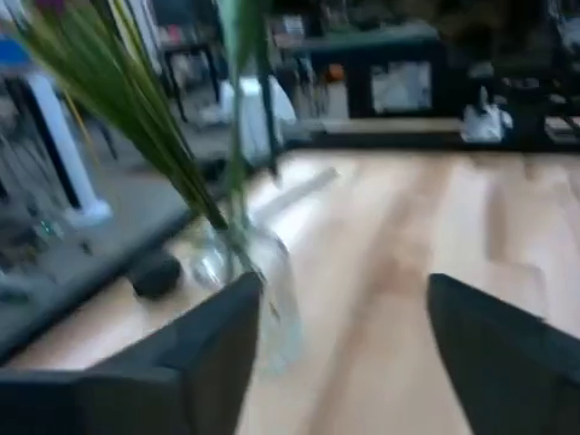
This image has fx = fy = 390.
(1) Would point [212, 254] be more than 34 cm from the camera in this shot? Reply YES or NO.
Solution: NO
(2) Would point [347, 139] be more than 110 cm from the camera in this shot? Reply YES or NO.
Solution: NO
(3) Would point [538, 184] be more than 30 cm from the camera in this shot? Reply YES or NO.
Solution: YES
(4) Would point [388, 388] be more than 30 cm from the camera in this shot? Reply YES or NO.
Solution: NO
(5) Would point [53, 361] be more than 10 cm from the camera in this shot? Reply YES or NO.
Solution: YES
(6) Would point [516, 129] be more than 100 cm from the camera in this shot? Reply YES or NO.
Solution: NO
